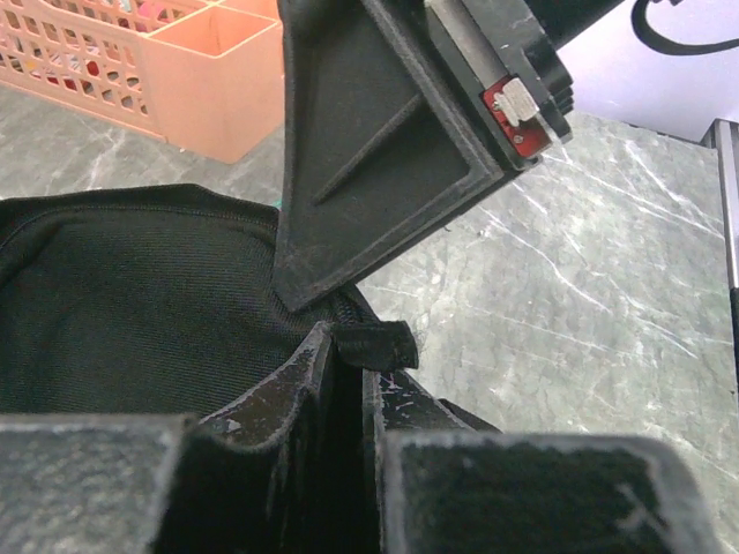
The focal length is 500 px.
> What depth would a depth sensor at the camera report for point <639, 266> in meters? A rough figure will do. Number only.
0.36
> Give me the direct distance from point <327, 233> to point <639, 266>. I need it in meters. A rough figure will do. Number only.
0.30
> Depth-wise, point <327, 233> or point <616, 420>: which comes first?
point <327, 233>
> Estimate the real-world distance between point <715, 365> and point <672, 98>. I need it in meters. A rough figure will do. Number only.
0.35
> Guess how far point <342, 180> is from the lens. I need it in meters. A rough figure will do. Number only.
0.13
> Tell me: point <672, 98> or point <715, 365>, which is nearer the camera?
point <715, 365>
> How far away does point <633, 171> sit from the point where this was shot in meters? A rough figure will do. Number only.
0.45
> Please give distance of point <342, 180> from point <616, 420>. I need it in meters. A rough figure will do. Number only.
0.23
